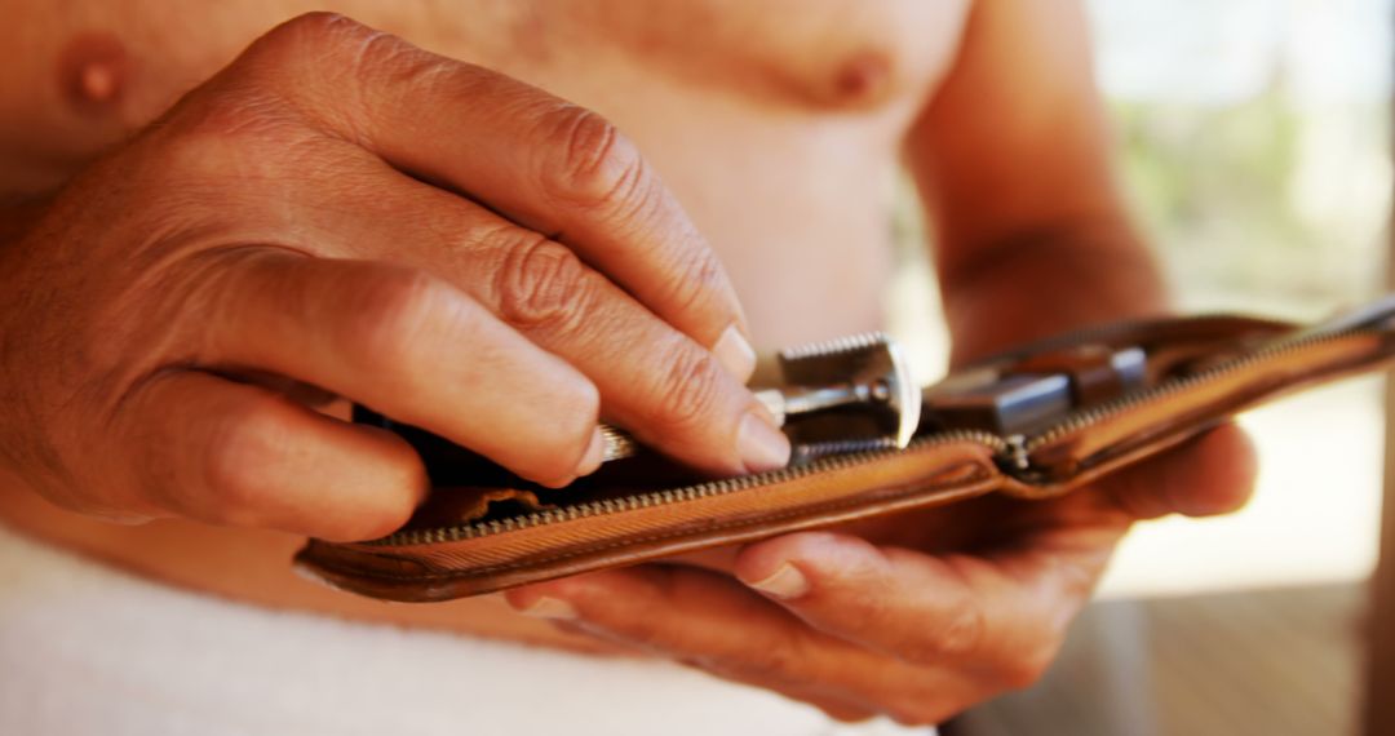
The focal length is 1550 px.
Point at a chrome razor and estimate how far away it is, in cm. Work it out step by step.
Pixel: (831, 400)
Edge pixels: (605, 439), (913, 384)
Size in the image = √((913 - 605)² + (439 - 384)²) = 313 px
Real size ≈ 5.5 cm
Depth = focal length × real size / size in the image = 1550 × 5.5 / 313 = 27.2 cm
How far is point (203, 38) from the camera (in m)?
0.317
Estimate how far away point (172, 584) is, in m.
0.319
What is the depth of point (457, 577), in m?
0.231
